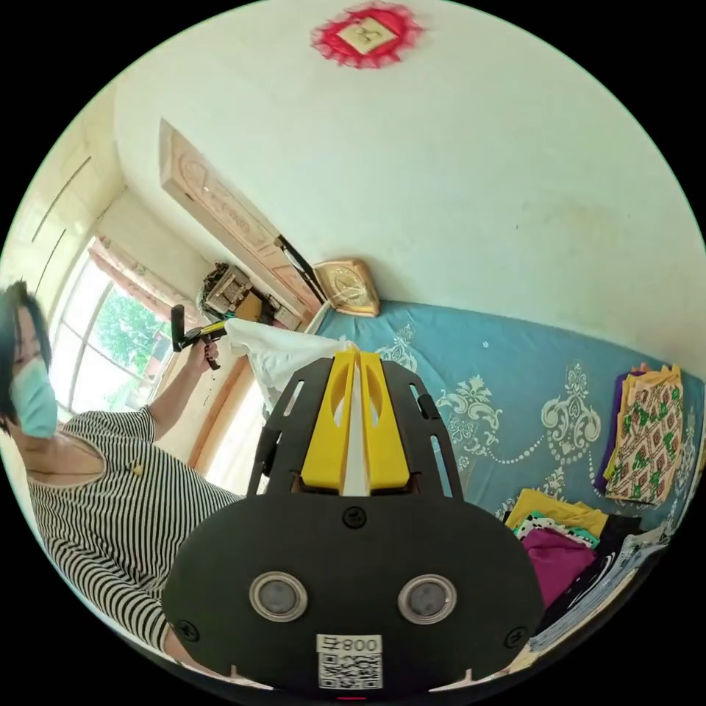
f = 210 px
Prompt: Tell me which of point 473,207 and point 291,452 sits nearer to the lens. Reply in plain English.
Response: The nearer one is point 291,452.

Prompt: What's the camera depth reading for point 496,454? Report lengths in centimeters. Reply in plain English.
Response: Estimated at 49.1 cm.

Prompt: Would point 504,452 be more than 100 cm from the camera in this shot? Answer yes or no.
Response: No.

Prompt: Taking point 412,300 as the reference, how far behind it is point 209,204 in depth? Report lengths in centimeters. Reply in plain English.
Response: Point 209,204 sits 14.5 cm further back.

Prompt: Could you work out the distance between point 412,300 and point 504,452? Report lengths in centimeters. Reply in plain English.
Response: Close to 75.7 cm.

